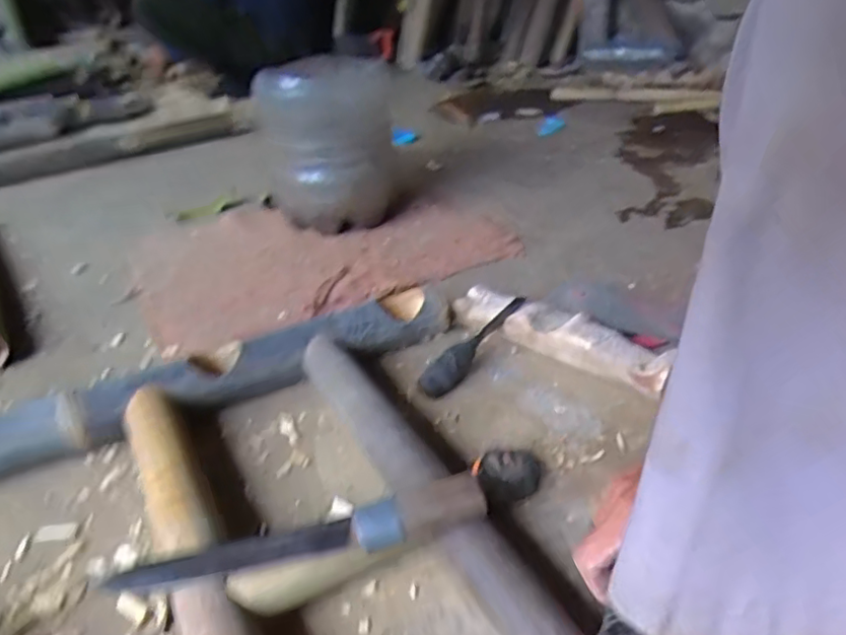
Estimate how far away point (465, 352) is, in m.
0.804
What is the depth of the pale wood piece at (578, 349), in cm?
82.6
